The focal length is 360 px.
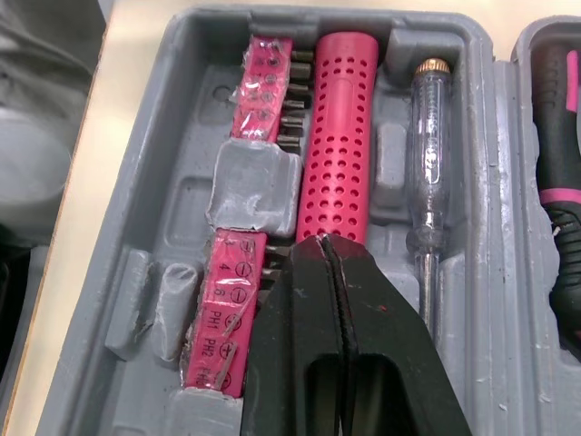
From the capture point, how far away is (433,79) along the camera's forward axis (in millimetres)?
116

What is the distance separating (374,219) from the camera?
0.367 feet

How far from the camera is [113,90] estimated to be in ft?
0.449

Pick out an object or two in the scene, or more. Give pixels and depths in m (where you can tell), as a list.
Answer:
- pink perforated handle [338,135]: 0.109 m
- clear tester [428,182]

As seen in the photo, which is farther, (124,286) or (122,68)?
(122,68)

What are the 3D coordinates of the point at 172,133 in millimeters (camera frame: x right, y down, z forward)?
(-41, -29, 121)

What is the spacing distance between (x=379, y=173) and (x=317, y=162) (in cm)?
2.1

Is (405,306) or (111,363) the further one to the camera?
(111,363)

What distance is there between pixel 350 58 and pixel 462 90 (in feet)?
0.122

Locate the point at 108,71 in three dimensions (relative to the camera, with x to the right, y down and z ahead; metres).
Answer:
(-0.073, -0.059, 0.141)

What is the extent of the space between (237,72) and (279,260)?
76mm

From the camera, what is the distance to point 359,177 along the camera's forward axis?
0.107 m

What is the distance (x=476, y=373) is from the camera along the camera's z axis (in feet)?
0.270

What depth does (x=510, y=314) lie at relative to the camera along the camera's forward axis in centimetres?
8.6

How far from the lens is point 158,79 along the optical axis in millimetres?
120

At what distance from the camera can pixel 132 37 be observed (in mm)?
145

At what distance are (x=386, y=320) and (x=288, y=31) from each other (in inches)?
4.15

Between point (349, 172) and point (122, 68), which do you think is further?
point (122, 68)
